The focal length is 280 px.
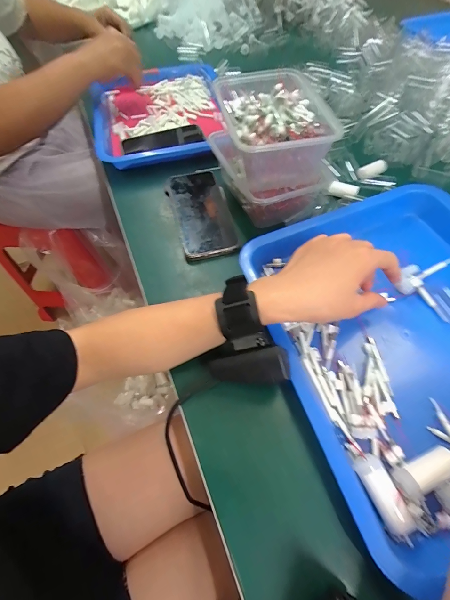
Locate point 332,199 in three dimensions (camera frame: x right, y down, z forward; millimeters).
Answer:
(161, -150, 417)

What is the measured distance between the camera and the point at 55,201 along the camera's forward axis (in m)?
0.70

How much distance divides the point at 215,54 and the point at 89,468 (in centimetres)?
98.8

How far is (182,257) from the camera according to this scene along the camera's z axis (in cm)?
37.3

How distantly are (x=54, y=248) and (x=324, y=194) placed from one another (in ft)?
2.62

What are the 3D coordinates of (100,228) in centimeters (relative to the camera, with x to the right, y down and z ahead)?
(-34.5, -19.7, 76.7)

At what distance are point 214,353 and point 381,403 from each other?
0.16m

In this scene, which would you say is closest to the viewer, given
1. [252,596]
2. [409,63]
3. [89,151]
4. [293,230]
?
[252,596]

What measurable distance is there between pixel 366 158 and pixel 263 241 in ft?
0.96

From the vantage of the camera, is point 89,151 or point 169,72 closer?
point 169,72

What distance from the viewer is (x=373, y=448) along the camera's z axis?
0.785 feet

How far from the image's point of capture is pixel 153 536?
1.235 feet

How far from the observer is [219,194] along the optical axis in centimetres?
42.0

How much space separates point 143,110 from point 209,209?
35.2cm

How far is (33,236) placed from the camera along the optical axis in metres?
0.76

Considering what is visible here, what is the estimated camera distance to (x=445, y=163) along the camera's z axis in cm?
45.3

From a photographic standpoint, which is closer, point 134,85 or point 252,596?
point 252,596

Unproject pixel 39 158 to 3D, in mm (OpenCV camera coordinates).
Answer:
(-445, -338, 666)

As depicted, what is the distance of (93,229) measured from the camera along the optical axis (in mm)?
762

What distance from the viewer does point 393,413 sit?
0.829ft

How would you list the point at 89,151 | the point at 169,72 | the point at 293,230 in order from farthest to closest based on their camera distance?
the point at 89,151, the point at 169,72, the point at 293,230

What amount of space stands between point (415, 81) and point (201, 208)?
487 mm

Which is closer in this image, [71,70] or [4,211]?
[71,70]
